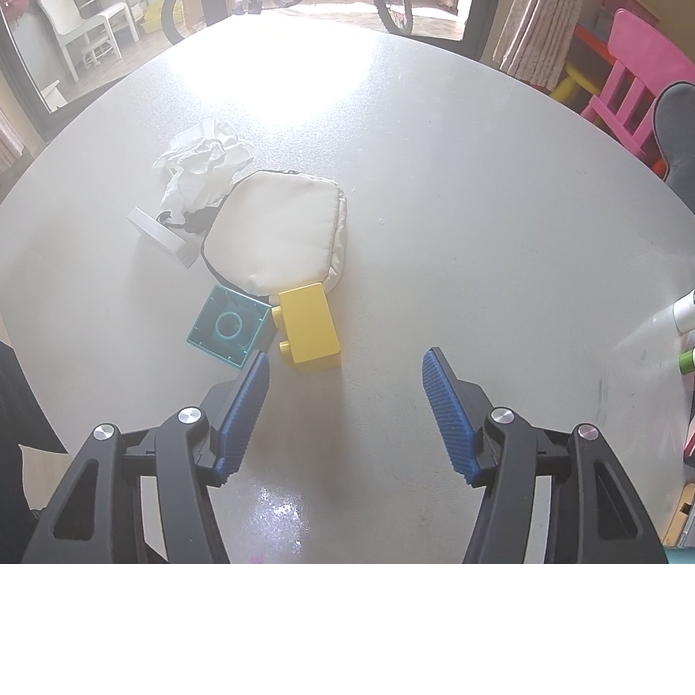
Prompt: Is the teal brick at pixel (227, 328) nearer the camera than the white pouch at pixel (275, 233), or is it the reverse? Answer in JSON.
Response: {"value": "teal brick"}

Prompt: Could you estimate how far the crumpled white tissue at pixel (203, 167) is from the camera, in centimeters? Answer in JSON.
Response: {"value_cm": 12.5}

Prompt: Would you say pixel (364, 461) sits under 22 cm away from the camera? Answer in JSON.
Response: {"value": true}

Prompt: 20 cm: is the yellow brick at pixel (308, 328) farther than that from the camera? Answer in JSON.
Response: {"value": false}

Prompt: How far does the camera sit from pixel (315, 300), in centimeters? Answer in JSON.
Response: {"value_cm": 12.7}

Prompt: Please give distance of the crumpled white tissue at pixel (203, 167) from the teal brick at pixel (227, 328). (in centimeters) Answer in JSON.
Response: {"value_cm": 7.5}

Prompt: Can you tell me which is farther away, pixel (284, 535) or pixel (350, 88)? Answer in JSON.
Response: {"value": "pixel (350, 88)"}

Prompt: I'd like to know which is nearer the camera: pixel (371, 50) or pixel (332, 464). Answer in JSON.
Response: {"value": "pixel (332, 464)"}

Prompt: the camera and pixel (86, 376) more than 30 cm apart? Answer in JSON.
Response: {"value": false}

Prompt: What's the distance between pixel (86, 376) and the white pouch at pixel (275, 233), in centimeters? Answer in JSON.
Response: {"value_cm": 15.1}

